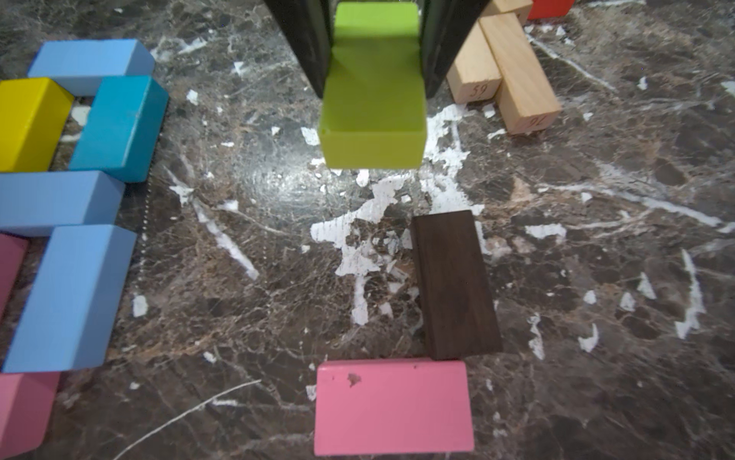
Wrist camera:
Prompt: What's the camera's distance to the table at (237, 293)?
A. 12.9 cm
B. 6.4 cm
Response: A

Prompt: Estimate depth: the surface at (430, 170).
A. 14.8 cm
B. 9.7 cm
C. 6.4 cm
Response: A

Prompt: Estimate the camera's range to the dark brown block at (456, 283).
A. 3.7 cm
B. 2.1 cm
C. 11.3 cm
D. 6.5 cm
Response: C

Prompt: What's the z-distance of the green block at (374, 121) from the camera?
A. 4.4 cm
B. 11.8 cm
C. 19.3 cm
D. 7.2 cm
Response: D

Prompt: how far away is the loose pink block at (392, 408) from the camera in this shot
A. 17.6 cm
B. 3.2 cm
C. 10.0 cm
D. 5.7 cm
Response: C

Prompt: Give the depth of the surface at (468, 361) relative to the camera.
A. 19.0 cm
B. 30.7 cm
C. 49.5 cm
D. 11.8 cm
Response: D

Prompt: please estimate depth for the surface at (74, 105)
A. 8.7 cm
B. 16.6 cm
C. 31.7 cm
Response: B

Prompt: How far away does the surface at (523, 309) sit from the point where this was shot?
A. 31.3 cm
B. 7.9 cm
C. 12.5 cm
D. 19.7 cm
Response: C

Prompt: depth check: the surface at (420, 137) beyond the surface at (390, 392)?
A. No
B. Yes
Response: A

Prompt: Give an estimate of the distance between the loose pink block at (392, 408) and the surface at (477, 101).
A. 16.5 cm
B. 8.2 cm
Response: A

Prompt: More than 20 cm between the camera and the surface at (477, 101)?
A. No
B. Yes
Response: A

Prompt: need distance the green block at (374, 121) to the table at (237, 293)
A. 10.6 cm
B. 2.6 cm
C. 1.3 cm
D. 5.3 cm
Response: A

